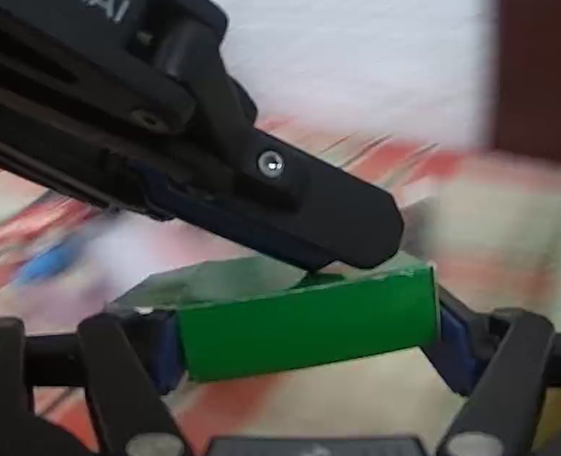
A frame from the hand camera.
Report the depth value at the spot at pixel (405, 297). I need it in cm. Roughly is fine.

12cm

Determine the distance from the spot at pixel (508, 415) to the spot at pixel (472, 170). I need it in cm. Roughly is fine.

42cm

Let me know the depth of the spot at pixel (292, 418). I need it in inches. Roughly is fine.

9in

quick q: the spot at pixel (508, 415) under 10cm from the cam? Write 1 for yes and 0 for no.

1

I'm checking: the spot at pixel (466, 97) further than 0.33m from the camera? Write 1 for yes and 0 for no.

1

